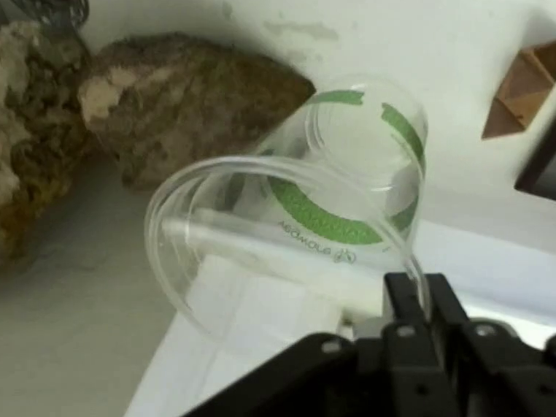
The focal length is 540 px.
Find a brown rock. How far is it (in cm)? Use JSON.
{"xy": [183, 104], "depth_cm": 30.3}
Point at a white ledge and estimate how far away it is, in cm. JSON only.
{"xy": [454, 18], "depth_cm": 27.4}
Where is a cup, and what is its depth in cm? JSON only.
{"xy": [322, 215], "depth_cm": 17.4}
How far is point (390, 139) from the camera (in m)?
0.183
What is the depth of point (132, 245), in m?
0.396
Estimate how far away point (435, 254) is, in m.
0.388
